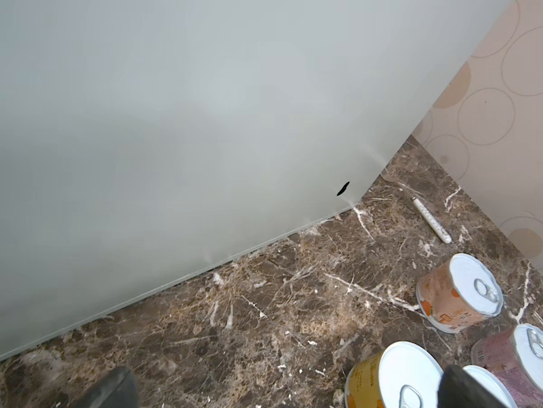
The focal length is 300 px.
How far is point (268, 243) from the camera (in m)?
0.36
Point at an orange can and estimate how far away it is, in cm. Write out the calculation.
Position in the image: (459, 295)
Edges: (428, 317), (491, 273)
Size in the image = sqrt((491 - 428)**2 + (317 - 273)**2) = 77 px
Physical size ~ 9.6 cm
Distance from the camera = focal length * physical size / size in the image = 300 * 9.6 / 77 = 37.4 cm
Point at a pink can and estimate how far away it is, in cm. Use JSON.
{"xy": [520, 354], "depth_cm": 32.9}
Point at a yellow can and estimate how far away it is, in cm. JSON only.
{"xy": [390, 390], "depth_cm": 25.6}
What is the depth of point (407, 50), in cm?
22.5
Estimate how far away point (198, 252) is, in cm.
28.0
